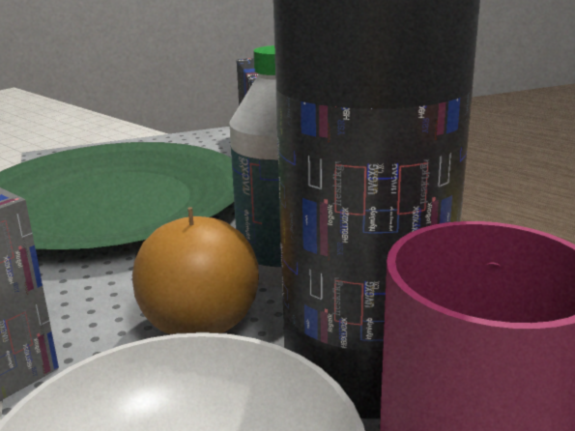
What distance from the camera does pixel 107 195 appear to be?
1.870 ft

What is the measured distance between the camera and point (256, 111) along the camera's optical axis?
391mm

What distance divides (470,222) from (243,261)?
5.48 inches

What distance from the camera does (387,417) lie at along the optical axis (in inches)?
9.78

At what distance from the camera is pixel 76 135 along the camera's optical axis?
75.4 centimetres

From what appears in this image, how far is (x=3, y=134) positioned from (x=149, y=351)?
1.794 feet

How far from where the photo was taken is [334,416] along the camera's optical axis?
0.923 feet

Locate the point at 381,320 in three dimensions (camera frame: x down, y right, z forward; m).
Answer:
(0.047, 0.042, 0.292)

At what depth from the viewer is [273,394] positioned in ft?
1.011

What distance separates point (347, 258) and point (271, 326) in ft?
0.404

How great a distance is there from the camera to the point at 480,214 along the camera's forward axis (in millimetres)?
2189

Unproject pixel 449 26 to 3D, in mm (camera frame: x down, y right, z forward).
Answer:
(-73, 62, 244)

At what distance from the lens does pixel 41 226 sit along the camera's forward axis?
1.689 feet

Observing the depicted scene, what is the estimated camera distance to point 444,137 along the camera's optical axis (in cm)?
26.4

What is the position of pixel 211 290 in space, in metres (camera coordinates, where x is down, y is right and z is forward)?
(0.040, -0.041, 0.343)
